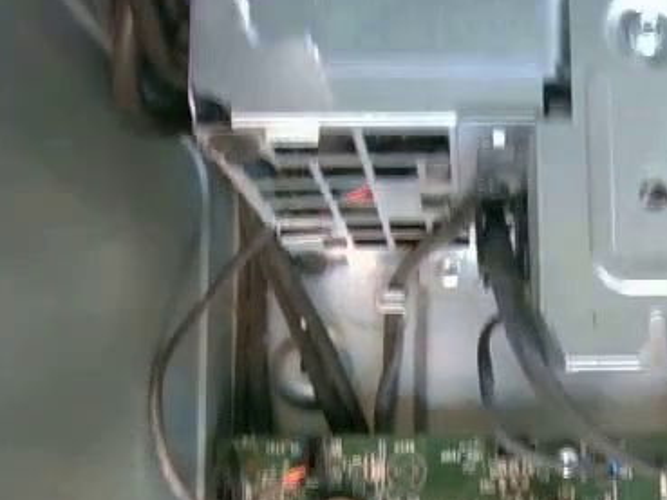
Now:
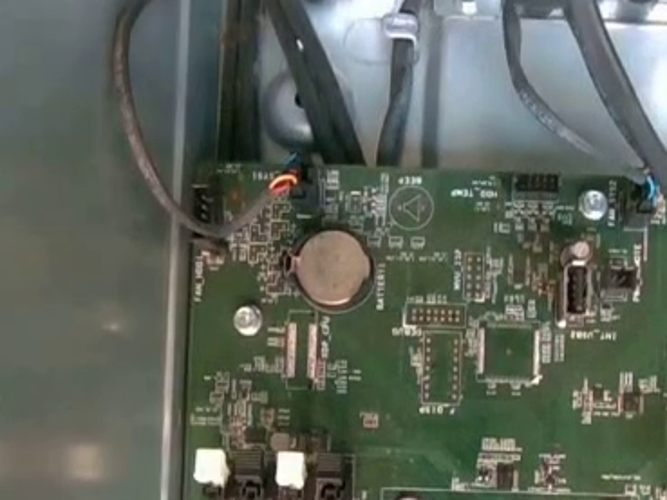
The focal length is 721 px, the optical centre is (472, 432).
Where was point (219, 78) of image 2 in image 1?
[232, 352]
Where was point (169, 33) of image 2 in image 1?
[190, 346]
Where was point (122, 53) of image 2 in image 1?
[155, 398]
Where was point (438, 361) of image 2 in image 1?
out of view
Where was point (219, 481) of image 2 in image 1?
out of view
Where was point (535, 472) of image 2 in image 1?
out of view
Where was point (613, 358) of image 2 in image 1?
out of view
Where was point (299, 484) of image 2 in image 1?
out of view
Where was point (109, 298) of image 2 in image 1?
out of view
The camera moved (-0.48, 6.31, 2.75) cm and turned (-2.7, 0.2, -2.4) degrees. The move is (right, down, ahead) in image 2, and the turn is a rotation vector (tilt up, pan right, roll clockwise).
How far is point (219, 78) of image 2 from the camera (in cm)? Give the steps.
Match in image 1: (232, 352)
Lens distortion: small
Without the rotation = (232, 352) rotated by (2.7, -0.2, 2.4) degrees = (232, 307)
Disparity in y = 307 - 78 = 229 px
Pixels from centre = 307 - 432 = -125 px
Depth = (focal length * move down - pixels from centre * move ahead) / disparity = (721 * 6.31 - (-125) * 2.75) / 229 = (4549.51 - (-343.75)) / 229 = 4893.26 / 229 = 21.4 cm
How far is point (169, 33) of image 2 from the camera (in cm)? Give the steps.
Match in image 1: (190, 346)
Lens distortion: small
Without the rotation = (190, 346) rotated by (2.7, -0.2, 2.4) degrees = (190, 299)
Disparity in y = 299 - 33 = 266 px
Pixels from centre = 299 - 432 = -133 px
Depth = (focal length * move down - pixels from centre * move ahead) / disparity = (721 * 6.31 - (-133) * 2.75) / 266 = (4549.51 - (-365.75)) / 266 = 4915.26 / 266 = 18.5 cm
